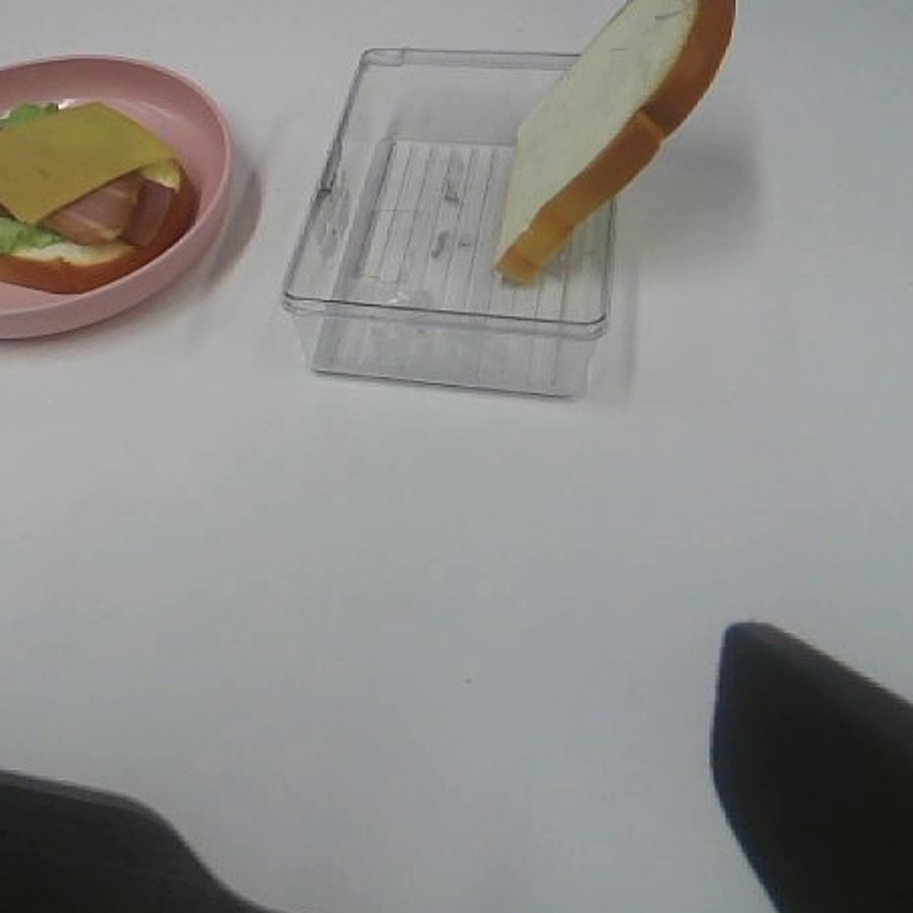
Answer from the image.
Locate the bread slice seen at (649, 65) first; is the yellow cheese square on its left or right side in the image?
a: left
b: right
a
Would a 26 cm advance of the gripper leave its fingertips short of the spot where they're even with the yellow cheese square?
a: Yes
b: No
a
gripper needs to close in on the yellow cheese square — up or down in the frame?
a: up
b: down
a
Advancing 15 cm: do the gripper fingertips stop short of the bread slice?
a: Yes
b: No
a
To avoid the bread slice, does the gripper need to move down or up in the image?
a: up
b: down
b
